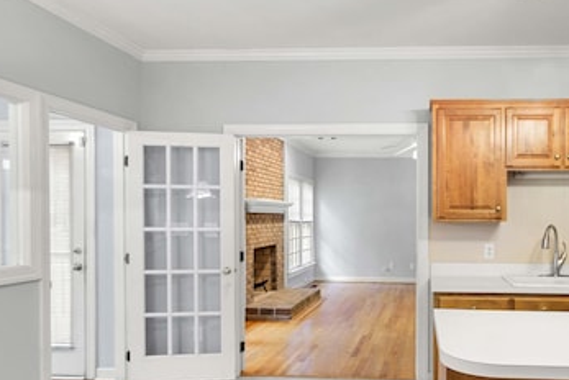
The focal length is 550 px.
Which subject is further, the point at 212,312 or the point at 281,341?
the point at 281,341

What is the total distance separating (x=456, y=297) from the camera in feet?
11.5

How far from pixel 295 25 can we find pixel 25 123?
70.7 inches

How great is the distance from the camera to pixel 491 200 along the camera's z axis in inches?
149

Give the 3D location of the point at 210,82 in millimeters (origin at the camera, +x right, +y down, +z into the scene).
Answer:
(-564, -849, 4710)

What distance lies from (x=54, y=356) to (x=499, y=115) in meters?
4.01

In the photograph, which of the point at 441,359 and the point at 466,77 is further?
the point at 466,77

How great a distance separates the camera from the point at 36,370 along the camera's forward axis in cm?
349

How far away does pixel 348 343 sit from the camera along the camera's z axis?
561 centimetres

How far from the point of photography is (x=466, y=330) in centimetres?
201

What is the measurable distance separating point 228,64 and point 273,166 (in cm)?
406

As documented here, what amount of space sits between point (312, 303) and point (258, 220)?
4.82 ft

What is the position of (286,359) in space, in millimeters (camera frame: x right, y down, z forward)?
(22, 1578, 5034)

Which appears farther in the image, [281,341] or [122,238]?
[281,341]

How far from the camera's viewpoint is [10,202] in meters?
3.59

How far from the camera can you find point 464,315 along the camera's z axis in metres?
2.35

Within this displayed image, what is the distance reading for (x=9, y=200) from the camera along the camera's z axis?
3645mm

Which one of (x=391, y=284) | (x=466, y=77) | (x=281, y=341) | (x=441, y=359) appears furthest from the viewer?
(x=391, y=284)

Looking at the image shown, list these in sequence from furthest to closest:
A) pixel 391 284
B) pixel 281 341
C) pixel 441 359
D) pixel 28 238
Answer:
pixel 391 284
pixel 281 341
pixel 28 238
pixel 441 359

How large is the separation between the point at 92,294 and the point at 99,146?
1.16 metres

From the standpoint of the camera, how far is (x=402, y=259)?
10485mm

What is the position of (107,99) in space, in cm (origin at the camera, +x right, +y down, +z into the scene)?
(-125, -64, 433)

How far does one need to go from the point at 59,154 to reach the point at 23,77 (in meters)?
1.38
